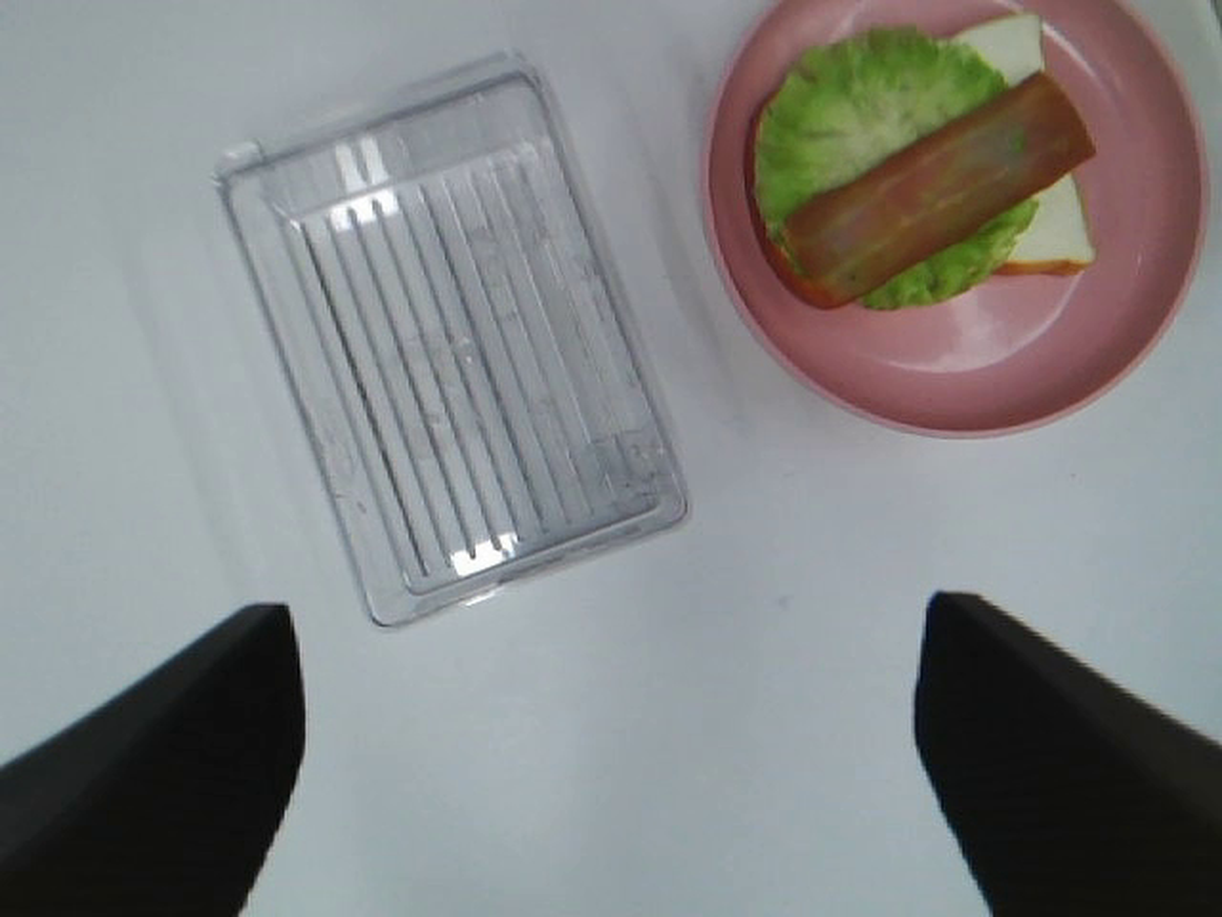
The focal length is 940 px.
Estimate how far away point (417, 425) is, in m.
0.413
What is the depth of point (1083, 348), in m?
0.406
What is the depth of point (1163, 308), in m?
0.391
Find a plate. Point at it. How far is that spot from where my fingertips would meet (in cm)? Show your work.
Where the fingertips would meet: pixel (606, 664), depth ≈ 12.1 cm
Plate: pixel (1012, 354), depth ≈ 41.4 cm
Ahead = object depth - fingertip depth = 41.4 - 12.1 = 29.3 cm
Right of the fingertips ≈ 17.7 cm
Down from the fingertips ≈ -5.9 cm
Distance = sqrt(ahead^2 + right^2 + down^2) = sqrt(29.3^2 + 17.7^2 + (-5.9)^2) = 34.7 cm
